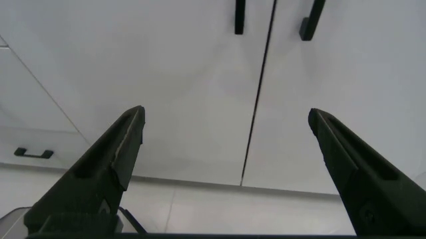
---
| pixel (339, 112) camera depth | 37.1 cm |
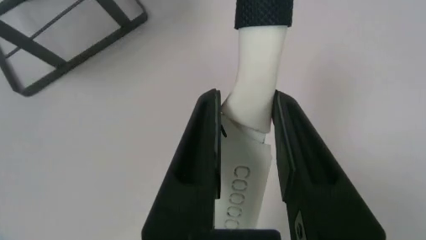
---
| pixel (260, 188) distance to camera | 12.7 cm |
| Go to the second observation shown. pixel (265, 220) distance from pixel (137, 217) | 11.4 cm |
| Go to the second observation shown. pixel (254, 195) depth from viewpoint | 12.8 cm |
